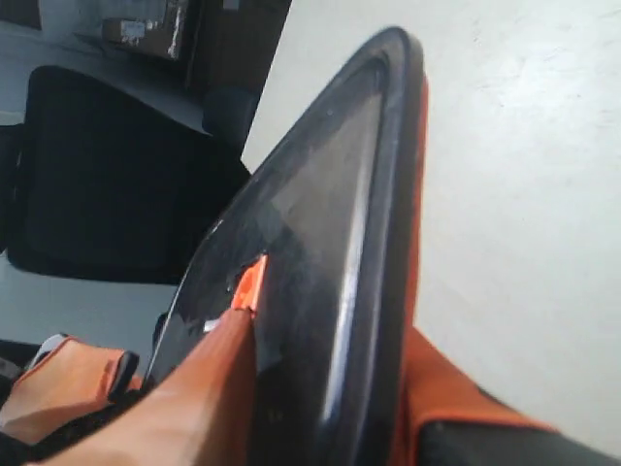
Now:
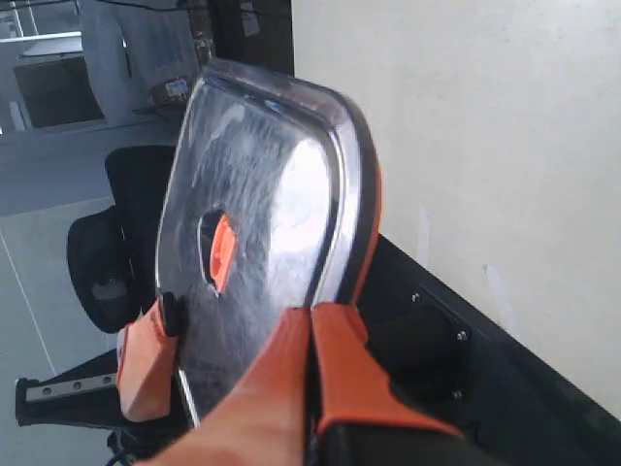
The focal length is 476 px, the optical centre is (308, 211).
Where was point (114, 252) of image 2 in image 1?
[5, 173]
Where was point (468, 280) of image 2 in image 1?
hidden
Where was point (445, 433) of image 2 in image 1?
on the gripper
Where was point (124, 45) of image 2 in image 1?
out of view
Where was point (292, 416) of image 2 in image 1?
on the gripper
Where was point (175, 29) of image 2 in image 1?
out of view
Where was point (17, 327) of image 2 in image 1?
out of view
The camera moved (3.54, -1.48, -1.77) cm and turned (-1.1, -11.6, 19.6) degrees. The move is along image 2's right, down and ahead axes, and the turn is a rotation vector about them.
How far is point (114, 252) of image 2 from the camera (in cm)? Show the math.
Match in image 1: (5, 173)
Lens distortion: small
Without the rotation = (5, 173) rotated by (1.1, 11.6, -19.6) degrees = (128, 247)
Disparity in x = 128 − 114 = 14 px
Pixels from centre = 128 − 308 = -180 px
Depth = (focal length × move right − pixels from centre × move ahead) / disparity = (476 × 3.54 − (-180) × (-1.77)) / 14 = (1685.04 − 318.6) / 14 = 1366.44 / 14 = 97.6 cm
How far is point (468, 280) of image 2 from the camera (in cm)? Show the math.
Match in image 1: hidden, so can't triangulate
Estimated depth ≈ 45.4 cm
